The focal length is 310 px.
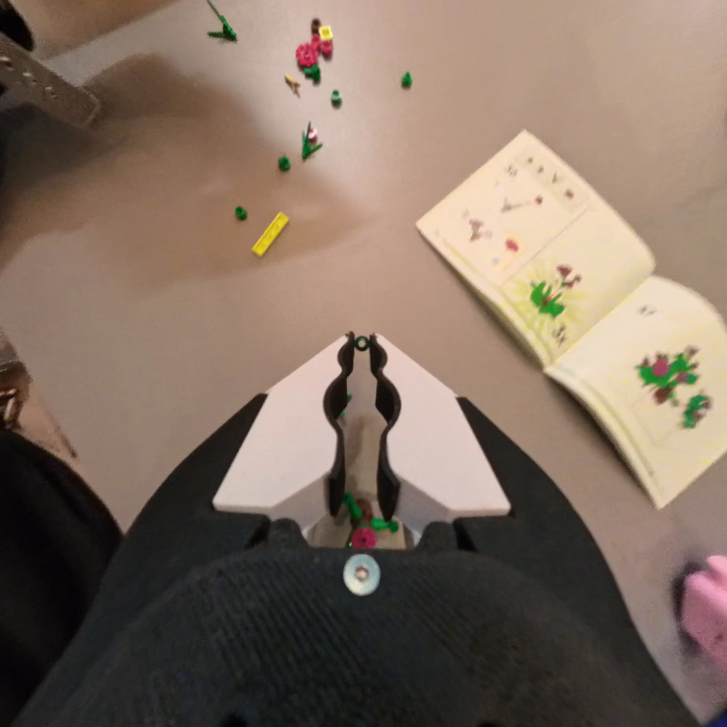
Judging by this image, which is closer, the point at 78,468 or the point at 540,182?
the point at 540,182

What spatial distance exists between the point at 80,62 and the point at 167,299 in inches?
6.62

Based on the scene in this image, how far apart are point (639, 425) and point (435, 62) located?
0.286 m

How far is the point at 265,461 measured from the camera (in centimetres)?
7.3

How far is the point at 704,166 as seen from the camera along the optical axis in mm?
222

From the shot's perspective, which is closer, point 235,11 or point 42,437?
point 235,11

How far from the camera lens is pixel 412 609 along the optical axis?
4.6 cm

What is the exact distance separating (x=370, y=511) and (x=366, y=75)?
302 mm

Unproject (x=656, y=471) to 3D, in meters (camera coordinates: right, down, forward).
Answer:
(0.204, 0.075, 0.212)

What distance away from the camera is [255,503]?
0.064 m

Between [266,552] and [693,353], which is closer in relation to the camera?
[266,552]

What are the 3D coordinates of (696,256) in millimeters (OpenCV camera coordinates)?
(243, -78, 222)

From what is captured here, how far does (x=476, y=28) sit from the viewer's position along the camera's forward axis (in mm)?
216

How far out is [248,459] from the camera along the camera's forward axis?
0.074 m

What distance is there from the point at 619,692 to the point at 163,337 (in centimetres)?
24.7

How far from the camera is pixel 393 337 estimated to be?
21.5cm

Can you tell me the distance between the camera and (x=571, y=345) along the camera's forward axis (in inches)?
8.40

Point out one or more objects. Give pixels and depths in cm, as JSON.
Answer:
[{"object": "pink flower", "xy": [306, 54], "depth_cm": 20.7}, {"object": "green stem", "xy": [309, 141], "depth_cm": 21.0}, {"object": "yellow plate", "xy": [270, 233], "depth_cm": 20.8}, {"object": "open instruction booklet", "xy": [570, 299], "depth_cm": 20.4}]
